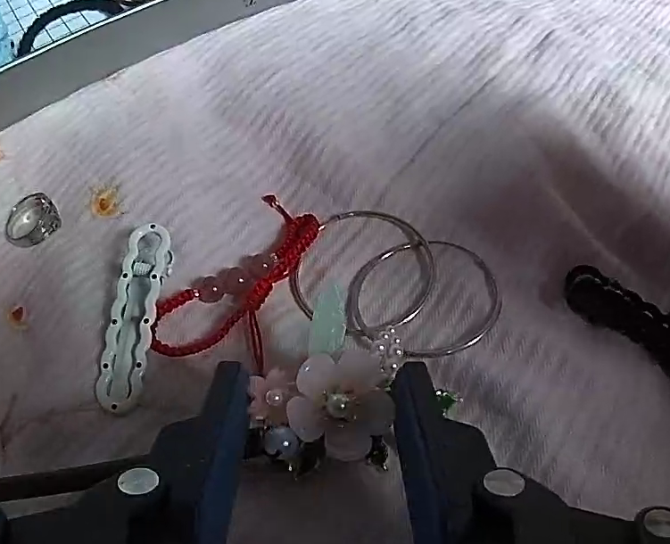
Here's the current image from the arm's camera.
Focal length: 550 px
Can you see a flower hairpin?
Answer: Yes.
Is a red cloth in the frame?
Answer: No.
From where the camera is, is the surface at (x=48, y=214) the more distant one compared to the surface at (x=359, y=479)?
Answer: Yes.
